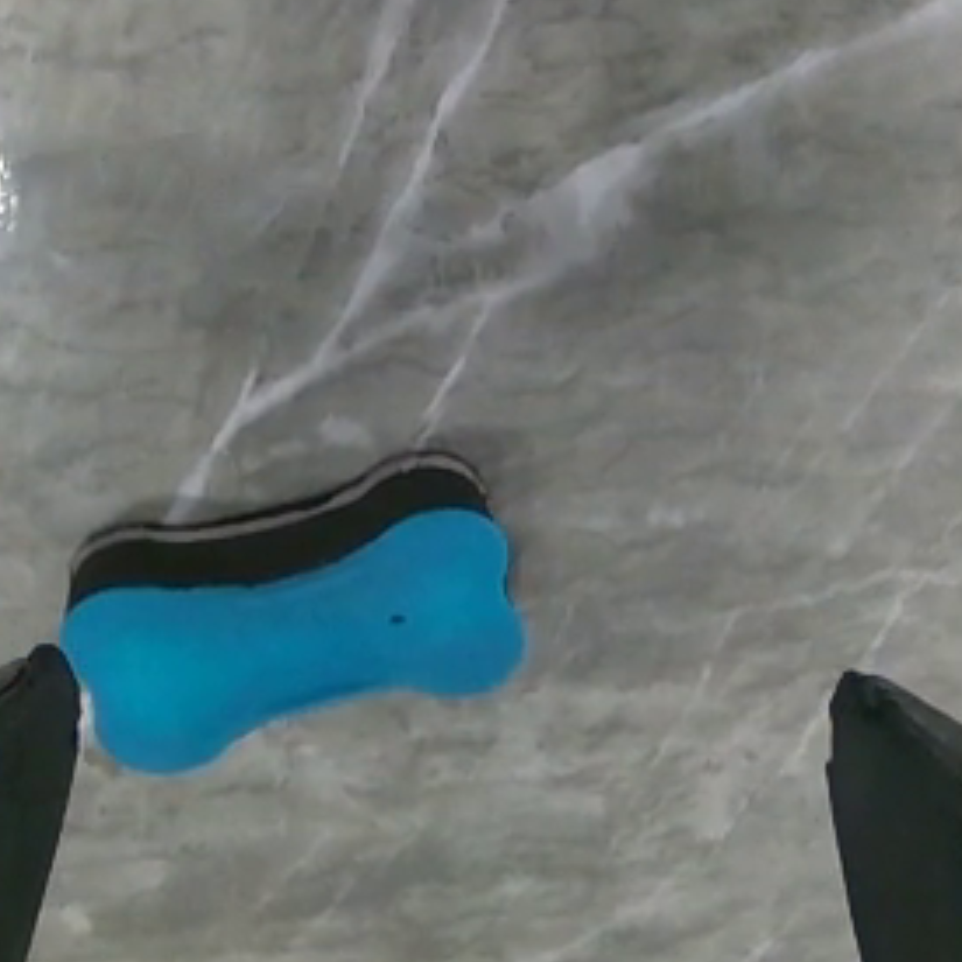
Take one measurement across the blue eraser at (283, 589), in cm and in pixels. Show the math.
Physical size ≈ 3.4 cm
Opposite edges: (265, 509), (311, 707)
Apparent size = √((311 - 265)² + (707 - 509)²) = 203 px
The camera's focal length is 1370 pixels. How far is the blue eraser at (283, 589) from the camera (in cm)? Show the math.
Distance = focal length · physical size / apparent size = 1370 · 3.4 / 203 = 22.9 cm
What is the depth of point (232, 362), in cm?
21.5
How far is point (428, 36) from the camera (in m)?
0.195
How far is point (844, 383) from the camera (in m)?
0.237
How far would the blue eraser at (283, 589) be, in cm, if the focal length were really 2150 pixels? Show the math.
Distance = focal length · physical size / apparent size = 2150 · 3.4 / 203 = 36.0 cm
